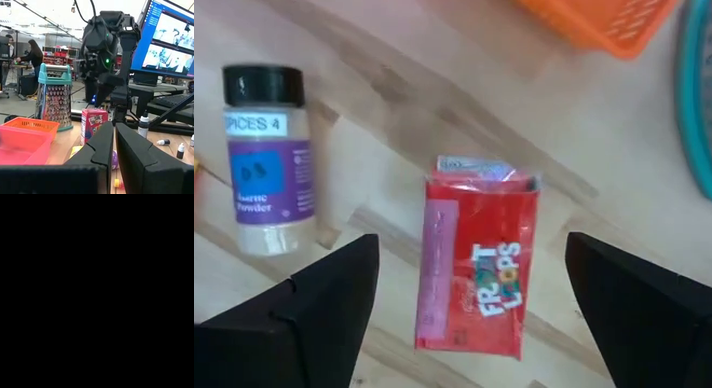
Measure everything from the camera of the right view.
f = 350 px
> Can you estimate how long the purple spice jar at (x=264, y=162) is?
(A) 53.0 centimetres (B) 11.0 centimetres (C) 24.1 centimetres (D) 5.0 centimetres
B
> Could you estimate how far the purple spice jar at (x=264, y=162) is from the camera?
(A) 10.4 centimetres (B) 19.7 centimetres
B
